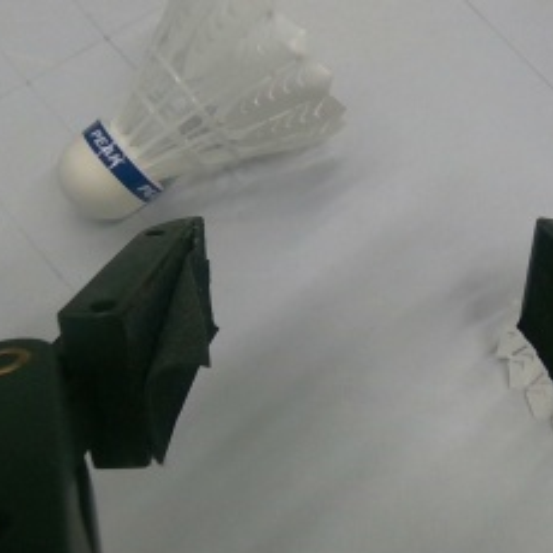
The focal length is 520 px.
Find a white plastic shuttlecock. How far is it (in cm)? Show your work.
Location: (232, 102)
Edges: (83, 133), (303, 48)
Span in pixels = √((303 - 83)² + (133 - 48)²) = 236 px
True span ≈ 6.5 cm
Depth = focal length · true span / span in pixels = 520 · 6.5 / 236 = 14.3 cm
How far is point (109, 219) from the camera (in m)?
0.157
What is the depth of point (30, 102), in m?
0.169
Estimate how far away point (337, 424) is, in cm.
15.8
